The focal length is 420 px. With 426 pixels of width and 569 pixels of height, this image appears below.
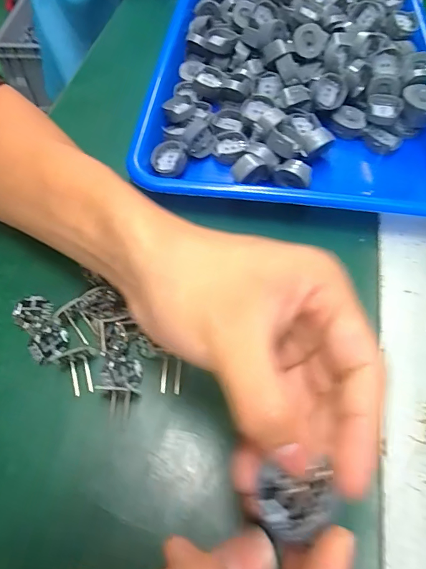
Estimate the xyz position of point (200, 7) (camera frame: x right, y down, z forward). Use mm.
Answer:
(-12, -281, 386)

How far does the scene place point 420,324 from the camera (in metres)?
0.276

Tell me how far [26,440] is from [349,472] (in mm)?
176

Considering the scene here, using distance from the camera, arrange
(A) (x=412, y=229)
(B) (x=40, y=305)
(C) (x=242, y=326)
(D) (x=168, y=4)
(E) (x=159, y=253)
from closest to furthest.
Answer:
(C) (x=242, y=326) → (E) (x=159, y=253) → (B) (x=40, y=305) → (A) (x=412, y=229) → (D) (x=168, y=4)

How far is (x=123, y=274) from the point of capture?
20.1 centimetres

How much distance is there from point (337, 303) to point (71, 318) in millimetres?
173

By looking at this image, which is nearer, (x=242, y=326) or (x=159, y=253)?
(x=242, y=326)

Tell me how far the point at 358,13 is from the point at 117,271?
32.5cm

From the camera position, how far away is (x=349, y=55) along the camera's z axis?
0.324 m

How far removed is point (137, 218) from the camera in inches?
7.66

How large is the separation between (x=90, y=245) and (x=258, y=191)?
0.131 m

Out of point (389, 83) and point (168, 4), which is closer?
point (389, 83)

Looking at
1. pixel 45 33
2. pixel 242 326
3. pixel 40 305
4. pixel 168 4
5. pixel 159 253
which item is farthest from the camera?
pixel 45 33

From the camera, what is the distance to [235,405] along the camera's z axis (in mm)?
148

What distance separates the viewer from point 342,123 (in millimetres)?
334

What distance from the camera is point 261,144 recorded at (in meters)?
0.307

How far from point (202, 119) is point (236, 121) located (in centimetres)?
2.9

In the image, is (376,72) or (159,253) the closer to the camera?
(159,253)

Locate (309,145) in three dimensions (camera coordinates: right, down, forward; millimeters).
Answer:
(73, -107, 312)

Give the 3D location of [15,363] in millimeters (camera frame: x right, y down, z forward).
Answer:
(-121, 47, 259)

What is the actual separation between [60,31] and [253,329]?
64.9 cm

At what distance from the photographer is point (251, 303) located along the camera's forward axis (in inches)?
6.49

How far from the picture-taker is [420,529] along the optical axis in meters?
0.229
